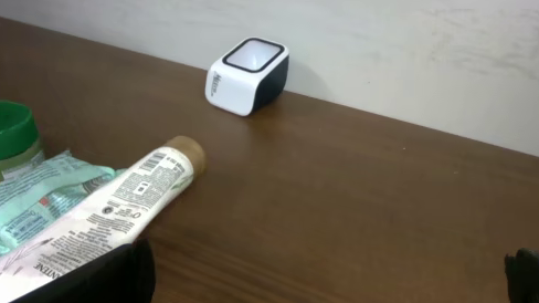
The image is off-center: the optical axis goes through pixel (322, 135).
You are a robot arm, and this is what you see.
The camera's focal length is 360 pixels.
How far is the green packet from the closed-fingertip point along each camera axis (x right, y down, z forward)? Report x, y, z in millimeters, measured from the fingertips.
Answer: (-229, 18, 175)
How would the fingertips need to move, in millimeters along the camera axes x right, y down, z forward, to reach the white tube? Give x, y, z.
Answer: (-169, 31, 187)
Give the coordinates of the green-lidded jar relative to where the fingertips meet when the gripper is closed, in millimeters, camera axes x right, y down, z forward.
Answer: (-247, -22, 184)
